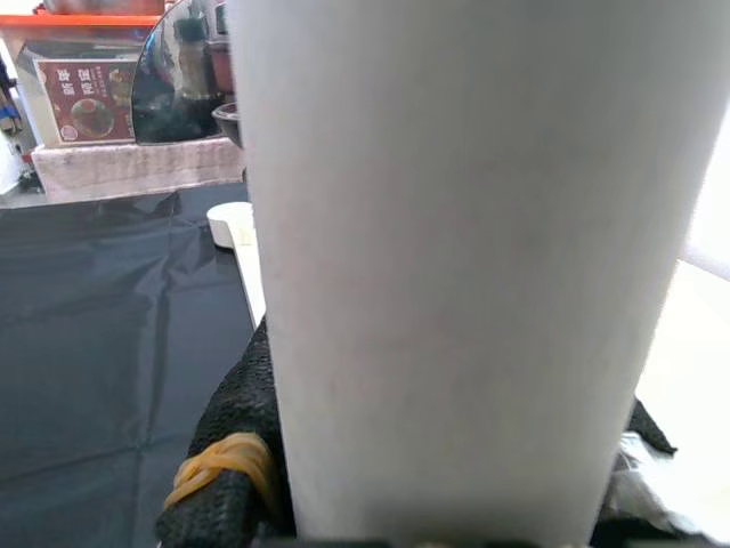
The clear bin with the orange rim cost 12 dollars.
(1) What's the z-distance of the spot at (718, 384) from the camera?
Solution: It's about 282 millimeters away.
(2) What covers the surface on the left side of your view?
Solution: A dark, creased plastic-like sheet
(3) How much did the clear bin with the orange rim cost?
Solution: The clear bin with the orange rim cost 12 dollars.
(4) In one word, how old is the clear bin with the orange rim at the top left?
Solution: Unknown
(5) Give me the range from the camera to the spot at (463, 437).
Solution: Estimated at 57 millimeters.
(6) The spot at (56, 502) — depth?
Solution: Somewhere near 239 millimeters.
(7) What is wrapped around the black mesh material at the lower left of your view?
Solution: It is a tan rubber band, looped around several times.
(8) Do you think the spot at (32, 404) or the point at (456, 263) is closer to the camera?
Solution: It looks like the point at (456, 263) is nearer.
